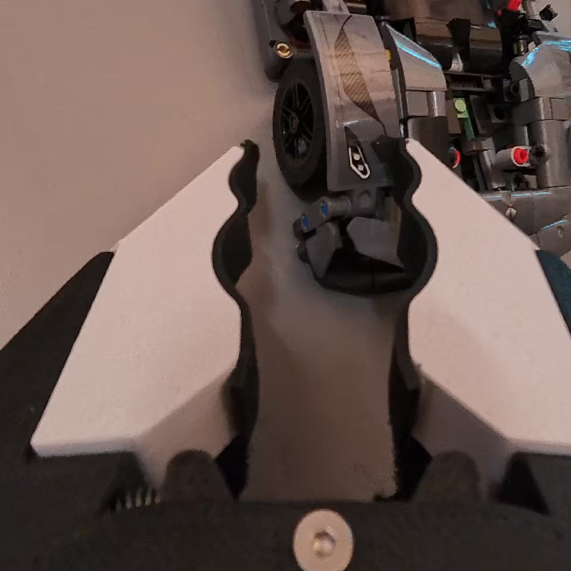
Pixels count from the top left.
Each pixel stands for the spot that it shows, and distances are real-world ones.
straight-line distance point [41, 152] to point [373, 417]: 138mm
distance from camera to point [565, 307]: 79mm
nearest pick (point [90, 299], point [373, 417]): Point [90, 299]
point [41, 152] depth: 155mm
